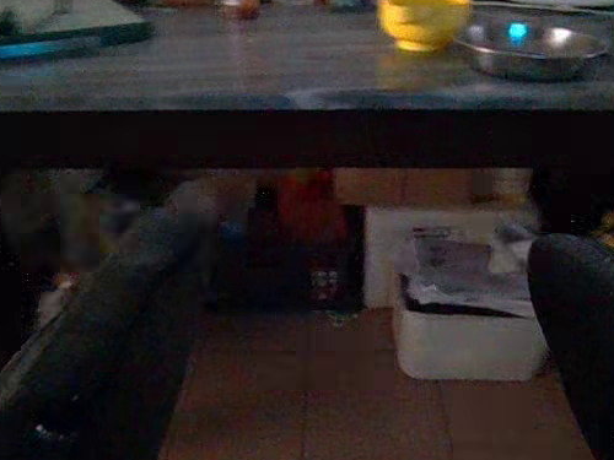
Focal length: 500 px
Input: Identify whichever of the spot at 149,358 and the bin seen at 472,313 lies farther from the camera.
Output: The bin seen at 472,313, it's more distant.
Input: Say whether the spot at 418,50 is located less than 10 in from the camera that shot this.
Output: No
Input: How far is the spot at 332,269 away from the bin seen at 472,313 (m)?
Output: The distance is about 0.375 m.
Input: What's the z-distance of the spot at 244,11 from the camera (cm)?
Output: 74.0 cm, roughly.
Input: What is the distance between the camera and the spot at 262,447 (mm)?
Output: 936 mm.
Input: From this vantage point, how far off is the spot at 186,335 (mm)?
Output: Its depth is about 86 mm.
